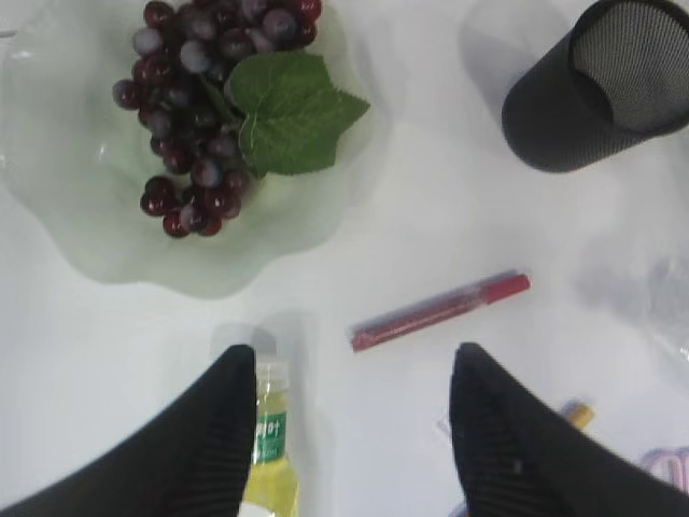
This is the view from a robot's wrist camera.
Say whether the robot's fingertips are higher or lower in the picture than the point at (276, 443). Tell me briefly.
In the picture, the robot's fingertips appear higher than the point at (276, 443).

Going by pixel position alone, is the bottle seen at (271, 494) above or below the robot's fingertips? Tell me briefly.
The bottle seen at (271, 494) appears below the robot's fingertips in the picture.

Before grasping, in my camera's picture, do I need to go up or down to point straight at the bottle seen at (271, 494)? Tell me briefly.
Down from the camera's view.

